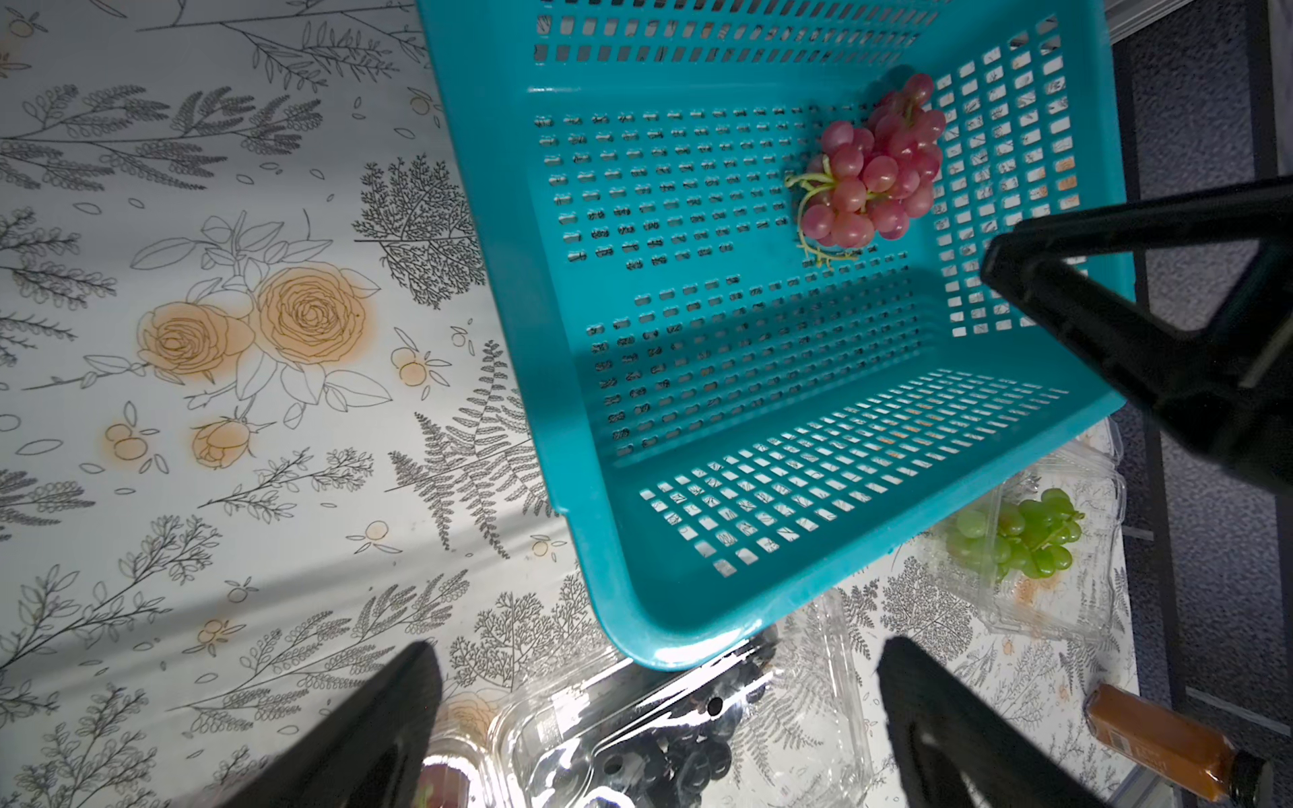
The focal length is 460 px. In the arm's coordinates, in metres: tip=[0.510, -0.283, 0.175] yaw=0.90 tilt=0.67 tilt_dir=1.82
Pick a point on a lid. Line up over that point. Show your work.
Lid: at (747, 759)
Spot straight below the gripper: (592, 593)
Offset right in the image ≈ 0.139 m
Offset up in the image ≈ -0.151 m
Image right, in the arm's axes = (cos(yaw), sin(yaw)) = (cos(0.90), sin(0.90)) = (0.622, 0.783)
Image up, in the arm's axes = (-sin(yaw), cos(yaw)) = (-0.783, 0.622)
Move = offset right · image right + offset up · image up = 0.139 · (0.622, 0.783) + (-0.151) · (-0.783, 0.622) = (0.205, 0.015) m
New position = tip + move = (0.510, -0.283) + (0.205, 0.015) = (0.715, -0.268) m
Distance to move = √(0.205² + 0.015²) = 0.206 m
Lined up already (within 0.02 m)? 0.206 ≥ 0.02, so no
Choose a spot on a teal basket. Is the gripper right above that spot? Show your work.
Teal basket: at (774, 408)
Spot straight below the gripper: (592, 593)
Offset right in the image ≈ 0.152 m
Offset up in the image ≈ 0.055 m
Image right, in the arm's axes = (cos(yaw), sin(yaw)) = (cos(0.90), sin(0.90)) = (0.622, 0.783)
Image up, in the arm's axes = (-sin(yaw), cos(yaw)) = (-0.783, 0.622)
Move = offset right · image right + offset up · image up = 0.152 · (0.622, 0.783) + 0.055 · (-0.783, 0.622) = (0.051, 0.153) m
New position = tip + move = (0.510, -0.283) + (0.051, 0.153) = (0.561, -0.130) m
Distance to move = √(0.051² + 0.153²) = 0.161 m
Lined up (within 0.02 m)? 0.161 ≥ 0.02, so no
